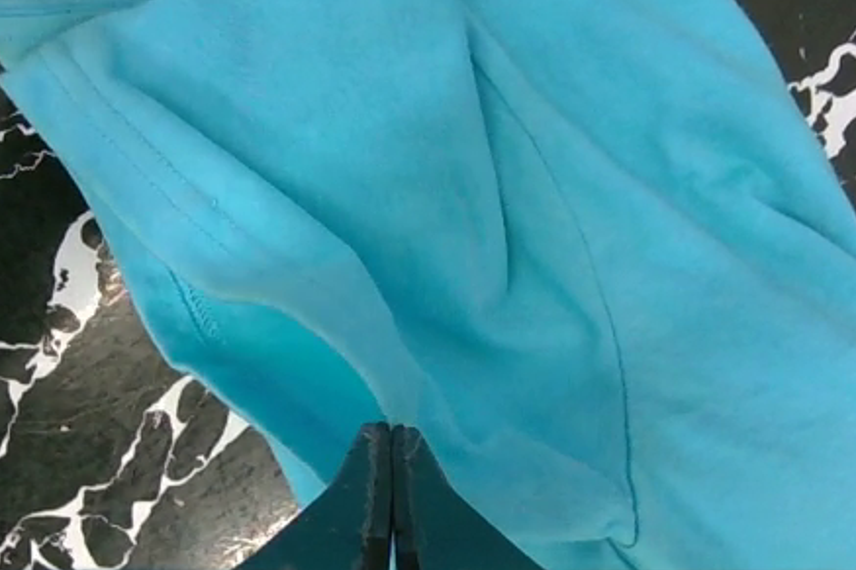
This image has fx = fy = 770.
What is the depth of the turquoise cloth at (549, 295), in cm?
20.5
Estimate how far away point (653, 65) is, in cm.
20.6
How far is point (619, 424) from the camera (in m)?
0.205
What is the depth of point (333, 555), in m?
0.086
